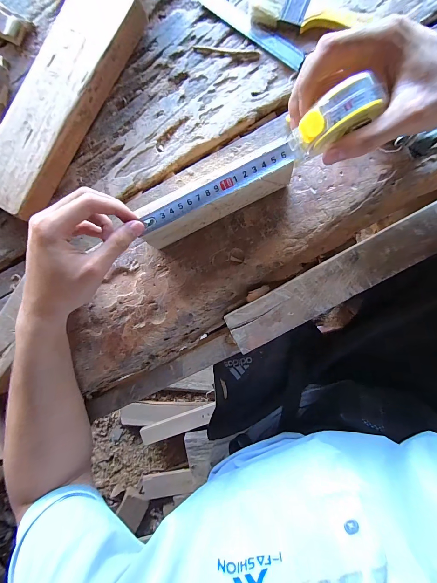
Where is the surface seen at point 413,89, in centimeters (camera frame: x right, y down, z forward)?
(13.8, -14.4, 18.8)

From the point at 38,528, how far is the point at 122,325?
21.0 cm

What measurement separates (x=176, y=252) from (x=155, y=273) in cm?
3.8

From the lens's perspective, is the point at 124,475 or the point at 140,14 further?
the point at 124,475

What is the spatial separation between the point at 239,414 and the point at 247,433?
28 mm

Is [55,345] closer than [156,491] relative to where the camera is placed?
Yes

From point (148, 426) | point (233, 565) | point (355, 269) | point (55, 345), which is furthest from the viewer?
point (148, 426)

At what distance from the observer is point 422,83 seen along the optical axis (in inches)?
7.35

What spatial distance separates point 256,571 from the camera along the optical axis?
8.19 inches

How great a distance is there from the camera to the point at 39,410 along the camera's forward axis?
277mm

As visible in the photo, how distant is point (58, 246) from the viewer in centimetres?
22.5

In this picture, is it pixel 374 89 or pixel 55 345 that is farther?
pixel 55 345

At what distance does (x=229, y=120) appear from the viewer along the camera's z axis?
313 mm

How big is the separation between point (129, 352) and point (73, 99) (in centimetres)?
30.0

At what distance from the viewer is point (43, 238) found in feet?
0.713

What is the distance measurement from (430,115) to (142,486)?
1.323m

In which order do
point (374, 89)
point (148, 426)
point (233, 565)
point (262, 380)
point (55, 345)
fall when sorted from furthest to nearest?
point (148, 426), point (262, 380), point (55, 345), point (233, 565), point (374, 89)

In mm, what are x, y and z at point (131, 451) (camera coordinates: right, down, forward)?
(-356, 647, 1076)

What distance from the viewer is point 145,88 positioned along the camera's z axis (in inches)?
12.86

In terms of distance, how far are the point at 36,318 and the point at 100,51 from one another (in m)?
0.302

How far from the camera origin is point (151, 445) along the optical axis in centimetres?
107.5

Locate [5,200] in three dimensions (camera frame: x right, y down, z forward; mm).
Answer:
(-250, -107, 303)

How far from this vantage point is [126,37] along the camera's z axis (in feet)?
0.990
